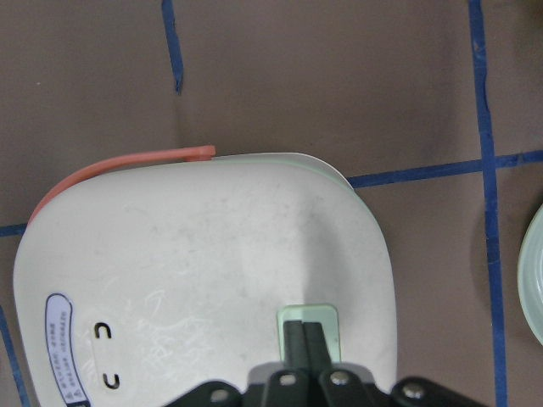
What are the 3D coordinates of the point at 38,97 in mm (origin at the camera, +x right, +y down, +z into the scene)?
(-218, -95, 358)

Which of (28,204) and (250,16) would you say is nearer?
(250,16)

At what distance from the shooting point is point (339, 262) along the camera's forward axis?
0.163 metres

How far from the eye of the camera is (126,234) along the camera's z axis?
6.70 inches

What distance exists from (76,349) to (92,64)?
0.261m

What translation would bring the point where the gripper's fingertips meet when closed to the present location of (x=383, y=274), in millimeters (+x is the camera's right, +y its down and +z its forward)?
(36, -28, 12)

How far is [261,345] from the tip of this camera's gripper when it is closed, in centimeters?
2.0

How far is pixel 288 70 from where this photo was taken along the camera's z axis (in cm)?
32.6

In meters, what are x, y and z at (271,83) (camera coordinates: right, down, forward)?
(-0.004, -0.099, 0.329)

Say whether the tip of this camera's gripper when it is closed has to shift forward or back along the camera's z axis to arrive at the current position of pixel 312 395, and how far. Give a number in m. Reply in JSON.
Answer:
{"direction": "back", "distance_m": 0.049}

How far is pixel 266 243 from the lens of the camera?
163 mm

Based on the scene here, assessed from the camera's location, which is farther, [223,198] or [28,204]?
[28,204]

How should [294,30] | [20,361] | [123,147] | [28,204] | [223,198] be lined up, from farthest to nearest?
[20,361]
[28,204]
[123,147]
[294,30]
[223,198]

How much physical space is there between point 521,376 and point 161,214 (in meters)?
0.357

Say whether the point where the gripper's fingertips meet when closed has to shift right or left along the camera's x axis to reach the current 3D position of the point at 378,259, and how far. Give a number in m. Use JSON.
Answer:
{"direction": "right", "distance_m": 0.034}

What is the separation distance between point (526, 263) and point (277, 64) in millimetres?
256

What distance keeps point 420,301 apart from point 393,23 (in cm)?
23.5

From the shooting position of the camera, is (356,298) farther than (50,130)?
No

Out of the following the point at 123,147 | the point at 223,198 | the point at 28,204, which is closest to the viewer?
the point at 223,198

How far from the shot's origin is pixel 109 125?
13.95 inches

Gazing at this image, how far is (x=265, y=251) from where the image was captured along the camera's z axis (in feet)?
0.535

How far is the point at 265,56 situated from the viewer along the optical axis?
0.326m

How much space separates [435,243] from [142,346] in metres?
0.256

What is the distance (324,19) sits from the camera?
315mm

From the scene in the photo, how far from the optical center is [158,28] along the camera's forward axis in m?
0.333

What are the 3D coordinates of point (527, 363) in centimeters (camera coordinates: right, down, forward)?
(22.3, 14.4, 34.5)
